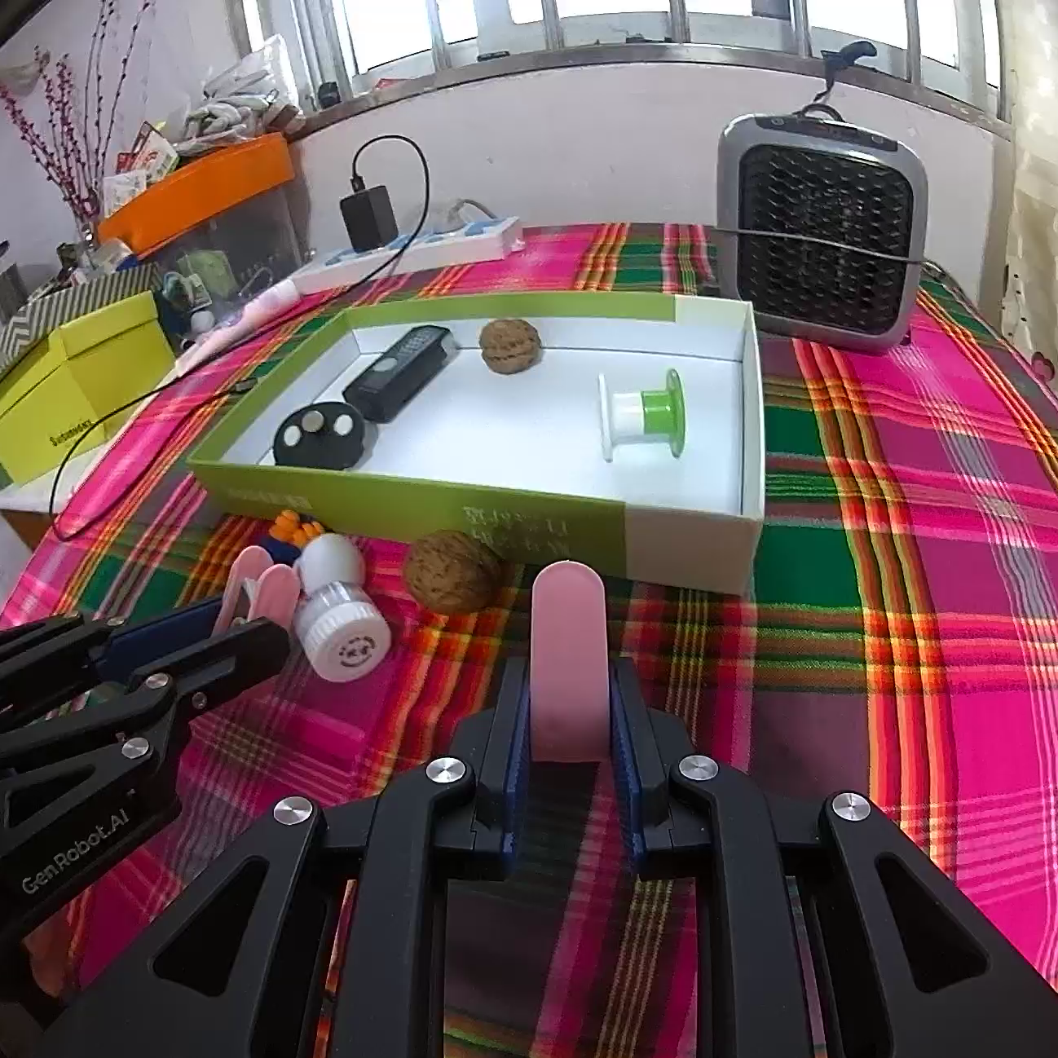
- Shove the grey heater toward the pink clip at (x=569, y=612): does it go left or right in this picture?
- left
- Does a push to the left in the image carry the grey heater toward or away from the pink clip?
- toward
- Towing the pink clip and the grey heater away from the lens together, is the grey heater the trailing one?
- no
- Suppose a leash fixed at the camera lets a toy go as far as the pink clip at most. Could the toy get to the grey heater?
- no
